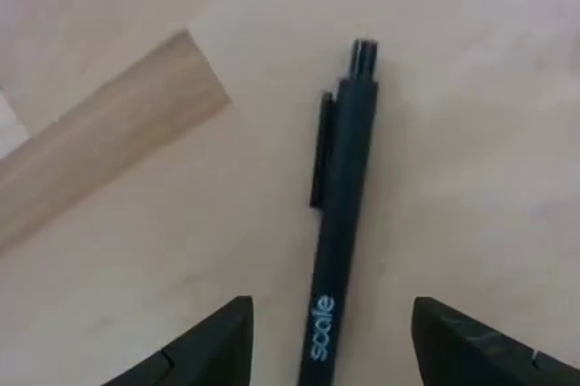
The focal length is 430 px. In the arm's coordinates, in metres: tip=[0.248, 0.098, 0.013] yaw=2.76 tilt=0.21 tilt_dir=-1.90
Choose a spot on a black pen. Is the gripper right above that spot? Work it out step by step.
Black pen: at (324, 250)
Going straight down, the gripper lands at: (333, 307)
Offset right in the picture ≈ -0.003 m
Offset up in the picture ≈ 0.016 m
Picture right, in the arm's axes = (cos(yaw), sin(yaw)) = (cos(2.76), sin(2.76)) = (-0.928, 0.372)
Picture up, in the arm's axes = (-sin(yaw), cos(yaw)) = (-0.372, -0.928)
Move = offset right · picture right + offset up · picture up = -0.003 · (-0.928, 0.372) + 0.016 · (-0.372, -0.928) = (-0.003, -0.016) m
New position = tip + move = (0.248, 0.098) + (-0.003, -0.016) = (0.245, 0.082) m
Distance to move = √((-0.003)² + (-0.016)²) = 0.016 m
Lined up (within 0.02 m)? 0.016 < 0.02, so yes
